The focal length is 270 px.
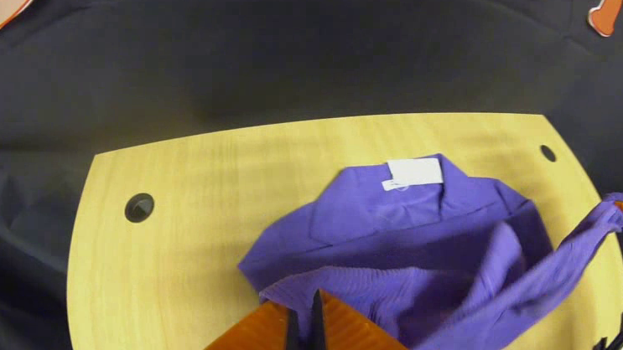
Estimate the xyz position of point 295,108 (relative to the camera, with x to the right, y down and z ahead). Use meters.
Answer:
(-0.028, -0.133, 0.458)

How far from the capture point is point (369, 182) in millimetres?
406

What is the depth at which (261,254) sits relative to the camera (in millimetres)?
348

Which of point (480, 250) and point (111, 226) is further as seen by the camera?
point (111, 226)

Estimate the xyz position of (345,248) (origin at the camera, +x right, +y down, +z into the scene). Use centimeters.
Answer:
(4.6, 11.1, 34.4)

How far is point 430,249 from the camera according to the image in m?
0.333

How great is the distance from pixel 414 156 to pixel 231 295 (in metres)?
0.402

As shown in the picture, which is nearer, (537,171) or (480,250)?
(480,250)

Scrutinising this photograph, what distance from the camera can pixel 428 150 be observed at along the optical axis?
0.472m

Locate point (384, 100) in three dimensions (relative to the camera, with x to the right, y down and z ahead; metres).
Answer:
(0.136, -0.158, 0.471)

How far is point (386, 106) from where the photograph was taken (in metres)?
0.489

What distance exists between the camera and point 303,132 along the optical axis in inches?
18.96

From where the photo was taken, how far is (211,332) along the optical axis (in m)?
0.300

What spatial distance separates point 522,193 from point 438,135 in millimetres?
230

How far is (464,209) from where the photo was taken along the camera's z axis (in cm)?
36.6

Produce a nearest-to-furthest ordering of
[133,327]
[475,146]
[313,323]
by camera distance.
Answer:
[313,323] < [133,327] < [475,146]

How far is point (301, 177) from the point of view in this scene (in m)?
0.439

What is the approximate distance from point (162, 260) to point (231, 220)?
0.464 feet

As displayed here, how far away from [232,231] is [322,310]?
0.301 meters

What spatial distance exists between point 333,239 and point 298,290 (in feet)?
0.701

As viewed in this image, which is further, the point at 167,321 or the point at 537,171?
the point at 537,171

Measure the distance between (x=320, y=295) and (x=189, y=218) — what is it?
0.342 metres

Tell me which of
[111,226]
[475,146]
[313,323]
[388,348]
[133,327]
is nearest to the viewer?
[388,348]
